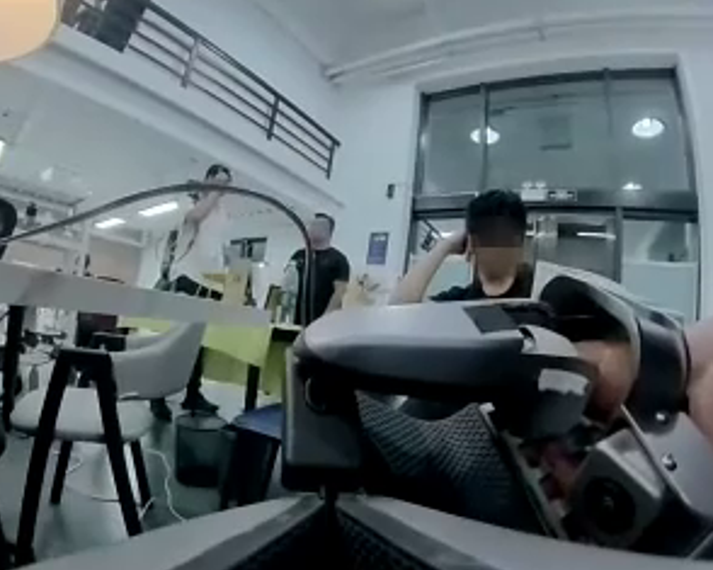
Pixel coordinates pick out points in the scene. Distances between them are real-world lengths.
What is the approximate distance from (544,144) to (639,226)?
152.8cm

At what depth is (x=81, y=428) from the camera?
66.9 cm

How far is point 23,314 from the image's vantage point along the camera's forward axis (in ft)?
2.135

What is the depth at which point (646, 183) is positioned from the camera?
368.6 cm

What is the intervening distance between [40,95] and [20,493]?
317.0cm

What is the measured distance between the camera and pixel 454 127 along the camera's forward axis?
499.9 centimetres

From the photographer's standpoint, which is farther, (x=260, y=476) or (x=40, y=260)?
(x=40, y=260)

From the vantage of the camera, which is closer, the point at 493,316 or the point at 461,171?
the point at 493,316

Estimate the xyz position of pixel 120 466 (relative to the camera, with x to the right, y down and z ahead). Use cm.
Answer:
(-53.4, 40.7, 67.3)

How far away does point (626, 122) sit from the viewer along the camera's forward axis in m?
3.911

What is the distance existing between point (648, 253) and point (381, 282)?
3.192 metres

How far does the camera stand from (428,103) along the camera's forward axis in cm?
526.3

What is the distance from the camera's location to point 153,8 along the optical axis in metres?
2.951

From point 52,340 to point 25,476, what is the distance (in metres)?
1.154

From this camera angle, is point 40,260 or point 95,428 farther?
point 40,260

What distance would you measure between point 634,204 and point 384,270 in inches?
122.64

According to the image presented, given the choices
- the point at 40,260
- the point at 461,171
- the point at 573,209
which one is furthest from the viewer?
the point at 461,171

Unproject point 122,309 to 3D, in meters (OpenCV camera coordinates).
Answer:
(-0.109, 0.010, 0.152)

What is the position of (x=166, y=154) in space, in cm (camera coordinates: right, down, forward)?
(-197.3, -142.1, 350.9)

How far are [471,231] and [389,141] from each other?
4386mm

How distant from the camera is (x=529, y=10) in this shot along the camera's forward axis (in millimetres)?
4043

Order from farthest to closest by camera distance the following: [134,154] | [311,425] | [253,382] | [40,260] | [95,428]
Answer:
[134,154]
[40,260]
[253,382]
[95,428]
[311,425]

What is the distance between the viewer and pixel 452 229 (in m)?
4.763
